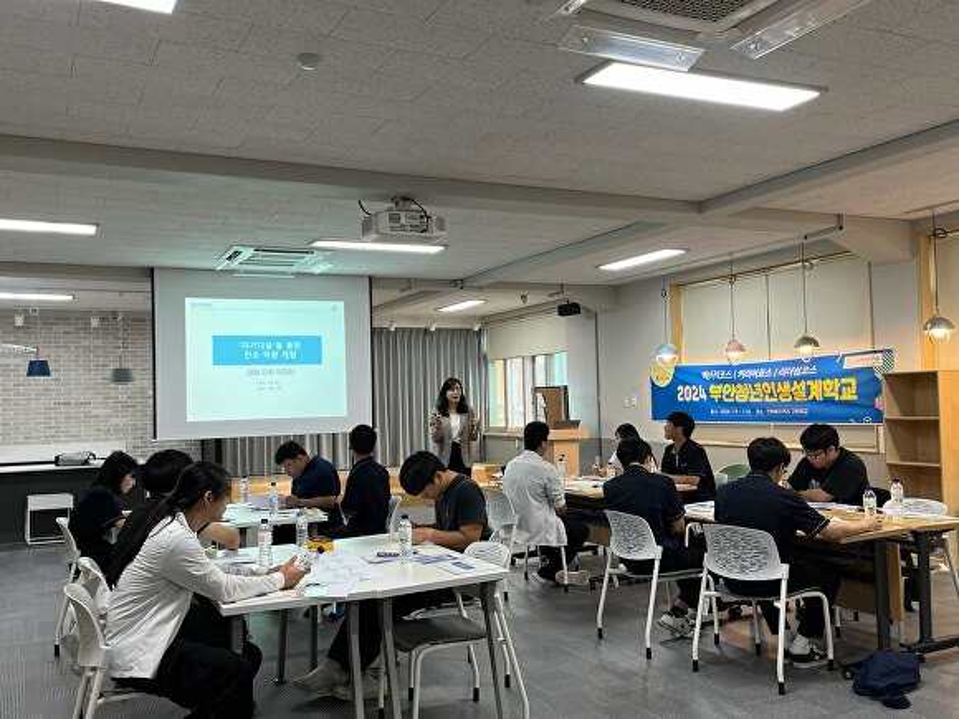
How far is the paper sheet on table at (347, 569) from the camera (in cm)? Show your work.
Edge pixels: (308, 576), (378, 577)
Physical span ≈ 31.6 cm
Span in pixels = √((378 − 308)² + (577 − 576)²) = 70 px
Focal length ≈ 830 px
Distance = focal length × physical span / span in pixels = 830 × 31.6 / 70 = 374.7 cm
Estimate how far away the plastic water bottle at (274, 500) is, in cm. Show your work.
Edge pixels: (274, 481), (274, 515)
Physical span ≈ 23.2 cm
Span in pixels = 515 − 481 = 34 px
Distance = focal length × physical span / span in pixels = 830 × 23.2 / 34 = 566.4 cm
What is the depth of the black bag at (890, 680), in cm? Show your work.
Edge pixels: (853, 679), (921, 679)
Physical span ≈ 32.9 cm
Span in pixels = 921 − 853 = 68 px
Distance = focal length × physical span / span in pixels = 830 × 32.9 / 68 = 401.6 cm
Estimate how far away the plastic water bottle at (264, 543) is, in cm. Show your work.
Edge pixels: (264, 518), (266, 567)
Physical span ≈ 23.7 cm
Span in pixels = √((266 − 264)² + (567 − 518)²) = 49 px
Distance = focal length × physical span / span in pixels = 830 × 23.7 / 49 = 401.4 cm
